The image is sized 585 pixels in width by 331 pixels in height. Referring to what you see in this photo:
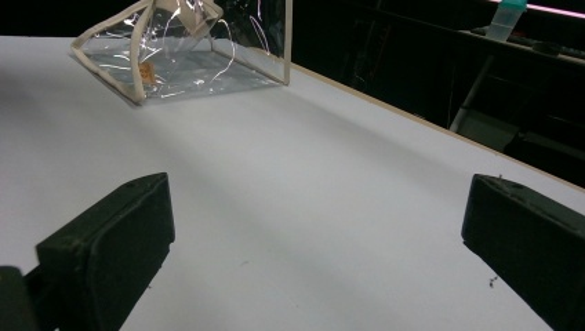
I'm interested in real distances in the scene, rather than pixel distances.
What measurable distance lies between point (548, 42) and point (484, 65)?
237 mm

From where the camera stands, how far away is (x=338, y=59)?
5.770 feet

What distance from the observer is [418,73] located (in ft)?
5.42

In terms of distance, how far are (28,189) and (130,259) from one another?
20.3 centimetres

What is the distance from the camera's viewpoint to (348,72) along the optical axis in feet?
5.87

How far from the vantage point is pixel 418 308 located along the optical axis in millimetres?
185

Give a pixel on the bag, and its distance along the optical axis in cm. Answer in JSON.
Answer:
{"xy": [186, 47], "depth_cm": 45.2}

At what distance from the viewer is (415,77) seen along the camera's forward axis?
1669 mm

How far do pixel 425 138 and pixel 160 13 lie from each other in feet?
1.33

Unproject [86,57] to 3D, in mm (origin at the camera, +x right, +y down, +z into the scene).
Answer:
(-280, -149, 406)

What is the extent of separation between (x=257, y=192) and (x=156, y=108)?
0.593 ft

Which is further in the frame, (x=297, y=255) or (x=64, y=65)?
(x=64, y=65)

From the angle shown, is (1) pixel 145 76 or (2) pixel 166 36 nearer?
(1) pixel 145 76

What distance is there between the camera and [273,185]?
26.3 centimetres

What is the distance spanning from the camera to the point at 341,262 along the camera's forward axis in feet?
0.67

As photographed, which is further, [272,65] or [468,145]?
[272,65]

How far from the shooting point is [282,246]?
20.8cm

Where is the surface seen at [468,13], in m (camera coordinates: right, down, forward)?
(0.874, -0.756, 1.464)
